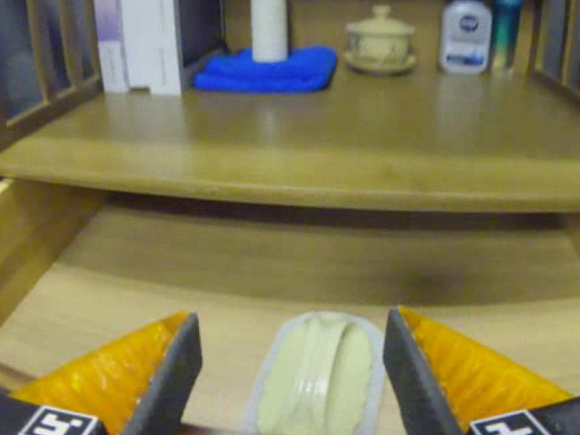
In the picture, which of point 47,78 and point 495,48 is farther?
point 495,48

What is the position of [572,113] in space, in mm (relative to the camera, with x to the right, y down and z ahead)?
(285, -108, 350)

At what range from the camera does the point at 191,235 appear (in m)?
0.406

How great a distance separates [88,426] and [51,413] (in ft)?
0.034

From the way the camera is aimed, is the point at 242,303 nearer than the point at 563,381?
No

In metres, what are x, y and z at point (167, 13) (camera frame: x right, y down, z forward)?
(-0.123, -0.222, 0.359)

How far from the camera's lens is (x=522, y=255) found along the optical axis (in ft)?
1.167

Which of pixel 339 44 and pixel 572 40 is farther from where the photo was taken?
pixel 339 44

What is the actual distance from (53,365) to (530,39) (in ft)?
2.209

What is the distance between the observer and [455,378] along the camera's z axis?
105 mm

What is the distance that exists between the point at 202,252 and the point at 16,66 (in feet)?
3.400

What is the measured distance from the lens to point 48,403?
0.086 meters

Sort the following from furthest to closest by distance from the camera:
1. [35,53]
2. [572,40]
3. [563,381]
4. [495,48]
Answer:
[495,48] > [572,40] > [35,53] > [563,381]

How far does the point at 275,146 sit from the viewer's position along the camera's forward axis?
0.296 m

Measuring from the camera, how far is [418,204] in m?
0.238

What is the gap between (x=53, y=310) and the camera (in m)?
0.311

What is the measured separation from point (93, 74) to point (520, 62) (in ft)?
1.802

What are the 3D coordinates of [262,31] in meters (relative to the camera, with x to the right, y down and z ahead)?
(-0.036, -0.255, 0.468)

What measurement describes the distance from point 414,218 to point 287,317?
0.600 feet

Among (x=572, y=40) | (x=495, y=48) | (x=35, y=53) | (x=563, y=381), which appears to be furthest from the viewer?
(x=495, y=48)

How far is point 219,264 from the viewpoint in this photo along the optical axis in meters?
0.372

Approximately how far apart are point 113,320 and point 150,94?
0.870 feet

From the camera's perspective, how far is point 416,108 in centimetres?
36.5
